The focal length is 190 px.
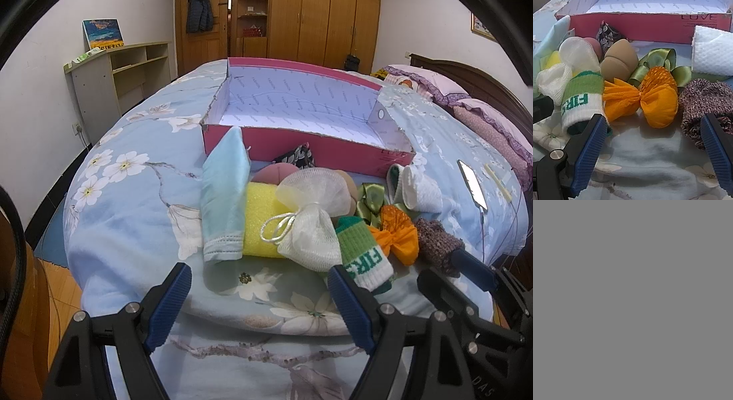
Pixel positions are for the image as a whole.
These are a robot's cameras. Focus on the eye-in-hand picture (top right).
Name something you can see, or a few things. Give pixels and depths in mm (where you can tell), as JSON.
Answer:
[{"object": "open pink box", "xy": [642, 27], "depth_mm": 242}, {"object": "white mesh pouch", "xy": [556, 80]}, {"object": "white cloth", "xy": [728, 55], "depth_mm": 165}]

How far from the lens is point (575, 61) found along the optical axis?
182 mm

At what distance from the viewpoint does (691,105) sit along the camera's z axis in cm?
14.1

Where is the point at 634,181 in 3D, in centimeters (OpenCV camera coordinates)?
(0.0, 6.7, 14.5)

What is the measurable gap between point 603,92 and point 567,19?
0.154 m

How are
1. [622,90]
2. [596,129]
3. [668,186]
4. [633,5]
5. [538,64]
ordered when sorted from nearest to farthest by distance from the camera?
[596,129]
[668,186]
[622,90]
[538,64]
[633,5]

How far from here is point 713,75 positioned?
0.181 meters

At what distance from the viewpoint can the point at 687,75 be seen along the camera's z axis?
184 millimetres

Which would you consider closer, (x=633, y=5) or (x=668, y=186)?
(x=668, y=186)

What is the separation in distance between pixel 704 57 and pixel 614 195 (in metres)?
0.147

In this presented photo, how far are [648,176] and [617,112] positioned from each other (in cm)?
6.1

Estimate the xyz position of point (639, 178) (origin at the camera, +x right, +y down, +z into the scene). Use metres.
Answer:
(0.004, 0.063, 0.145)

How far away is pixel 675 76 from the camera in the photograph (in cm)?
19.1

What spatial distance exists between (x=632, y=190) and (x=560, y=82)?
0.381 feet

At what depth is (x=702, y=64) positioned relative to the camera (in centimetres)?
16.8

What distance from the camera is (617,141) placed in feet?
0.575

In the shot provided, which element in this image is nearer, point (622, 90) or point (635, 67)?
point (622, 90)

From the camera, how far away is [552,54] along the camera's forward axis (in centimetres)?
22.5
